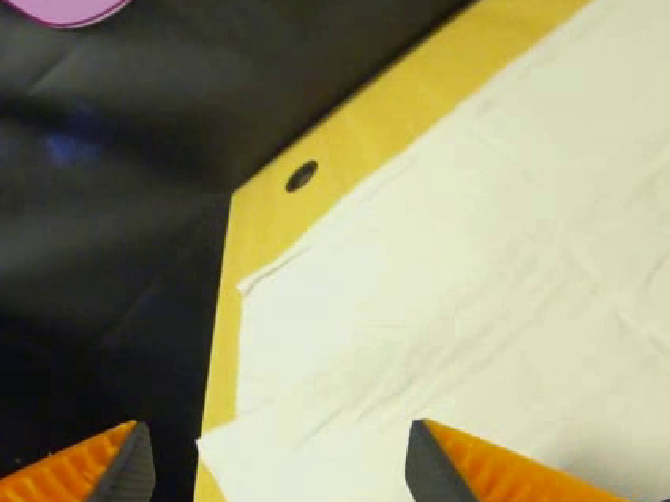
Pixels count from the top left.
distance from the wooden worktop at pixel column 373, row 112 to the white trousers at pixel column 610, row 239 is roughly 40 cm
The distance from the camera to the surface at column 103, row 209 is 64 cm.
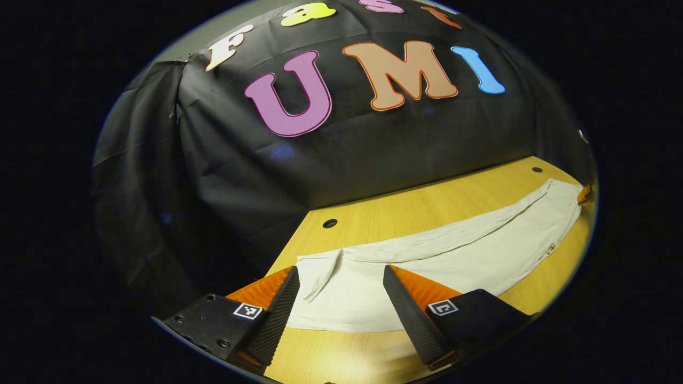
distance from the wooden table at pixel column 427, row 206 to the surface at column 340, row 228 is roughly 27 cm
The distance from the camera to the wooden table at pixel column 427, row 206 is 45 cm.
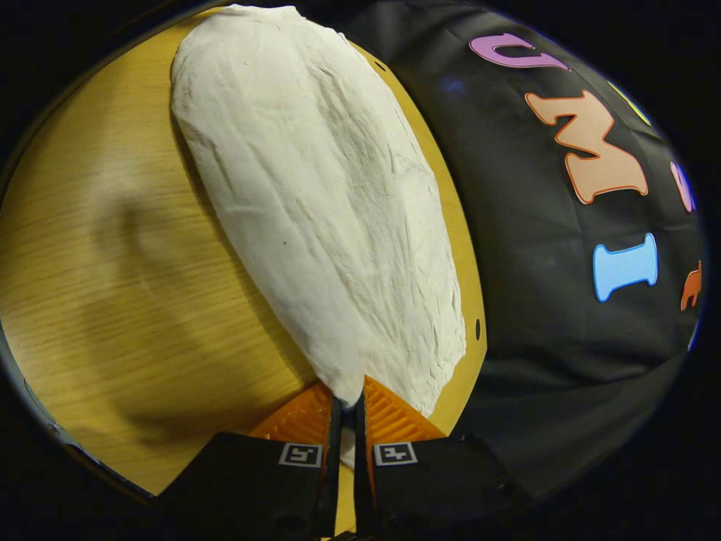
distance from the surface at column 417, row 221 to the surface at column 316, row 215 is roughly 16 cm
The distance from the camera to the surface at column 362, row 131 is 16 cm.
